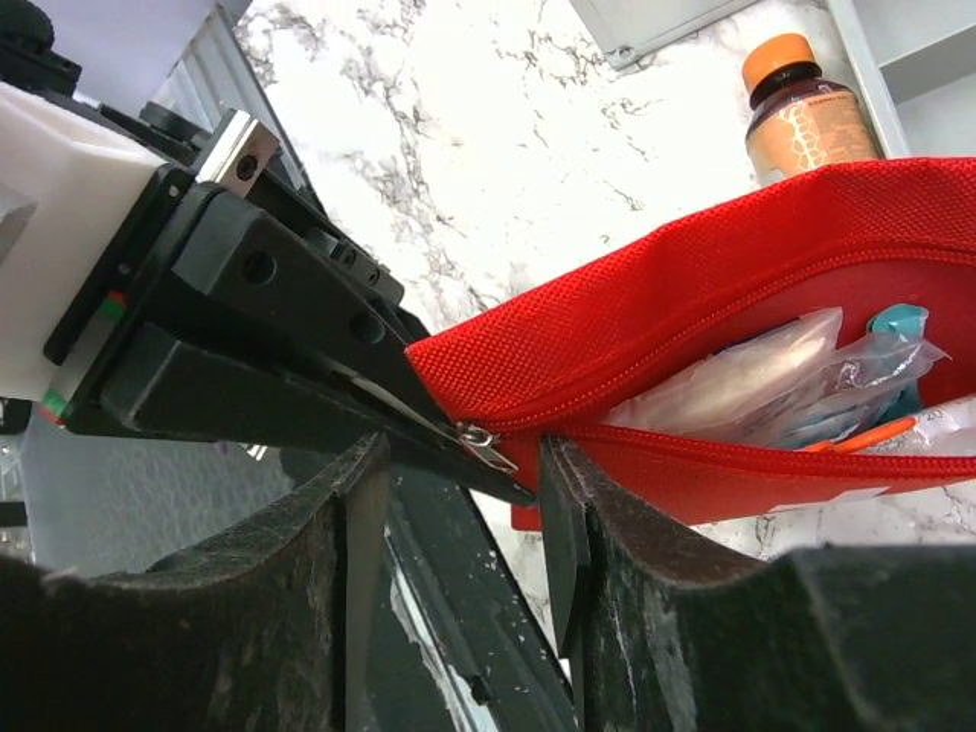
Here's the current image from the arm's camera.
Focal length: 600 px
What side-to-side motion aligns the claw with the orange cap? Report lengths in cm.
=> Roughly 13.6cm right.
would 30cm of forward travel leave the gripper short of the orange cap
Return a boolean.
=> false
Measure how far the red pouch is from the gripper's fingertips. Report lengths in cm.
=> 10.6cm away.
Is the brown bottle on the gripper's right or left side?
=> Right, no doubt.
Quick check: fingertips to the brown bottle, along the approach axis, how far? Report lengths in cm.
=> The brown bottle is 14.1cm ahead.
